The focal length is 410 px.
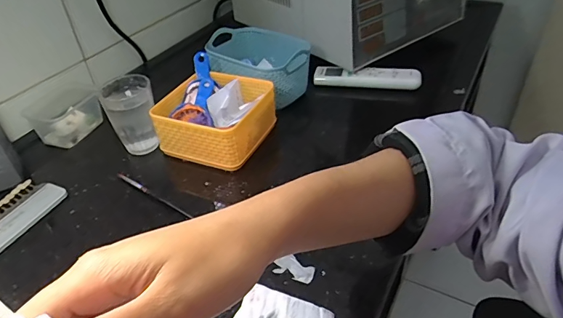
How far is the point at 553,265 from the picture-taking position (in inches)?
10.39

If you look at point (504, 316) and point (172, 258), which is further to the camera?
point (504, 316)

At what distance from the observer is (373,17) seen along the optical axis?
2.264 feet

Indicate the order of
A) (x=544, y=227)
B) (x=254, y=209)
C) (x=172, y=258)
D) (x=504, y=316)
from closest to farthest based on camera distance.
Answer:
(x=172, y=258) < (x=254, y=209) < (x=544, y=227) < (x=504, y=316)

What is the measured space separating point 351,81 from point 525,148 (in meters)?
0.421

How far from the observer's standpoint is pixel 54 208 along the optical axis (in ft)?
1.617

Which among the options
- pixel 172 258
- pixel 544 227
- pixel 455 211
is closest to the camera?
pixel 172 258

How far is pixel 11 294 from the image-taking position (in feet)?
1.329

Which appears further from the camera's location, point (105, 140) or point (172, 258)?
point (105, 140)

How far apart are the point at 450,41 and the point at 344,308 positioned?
0.647 metres

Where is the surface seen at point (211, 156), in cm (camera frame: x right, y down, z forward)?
(-8.9, -0.4, 52.2)

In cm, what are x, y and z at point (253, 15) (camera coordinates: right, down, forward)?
(-5.9, -29.5, 85.3)

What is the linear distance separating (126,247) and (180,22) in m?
1.030

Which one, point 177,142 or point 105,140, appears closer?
point 177,142

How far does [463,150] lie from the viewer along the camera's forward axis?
0.955 ft

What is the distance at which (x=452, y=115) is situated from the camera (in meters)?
0.317

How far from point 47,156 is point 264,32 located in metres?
0.403

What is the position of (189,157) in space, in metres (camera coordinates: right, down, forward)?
(-0.121, -0.002, 0.545)

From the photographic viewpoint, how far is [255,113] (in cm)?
53.2

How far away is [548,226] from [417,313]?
79.5cm

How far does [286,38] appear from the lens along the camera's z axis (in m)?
0.698

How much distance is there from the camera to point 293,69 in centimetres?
63.4

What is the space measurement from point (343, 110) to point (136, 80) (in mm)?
367
